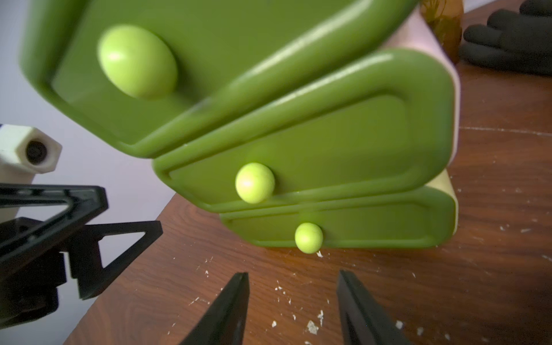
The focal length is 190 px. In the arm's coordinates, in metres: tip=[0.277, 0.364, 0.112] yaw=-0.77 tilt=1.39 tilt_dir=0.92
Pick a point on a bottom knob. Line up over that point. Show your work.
Bottom knob: pixel (308, 237)
Spot straight below the gripper: (350, 333)
Gap right in the picture ≈ -0.003 m
Gap up in the picture ≈ 0.049 m
Picture right, in the arm's axes = (cos(yaw), sin(yaw)) = (cos(-0.77), sin(-0.77)) = (0.718, -0.696)
Picture up, in the arm's axes = (-sin(yaw), cos(yaw)) = (0.696, 0.718)
Move = gap right · picture right + gap up · picture up = -0.003 · (0.718, -0.696) + 0.049 · (0.696, 0.718) = (0.032, 0.037) m
Goal = tip + move = (0.277, 0.364) + (0.032, 0.037) = (0.309, 0.401) m
Distance to move = √(0.032² + 0.037²) = 0.049 m
Lined up already (within 0.02 m)? 0.049 ≥ 0.02, so no
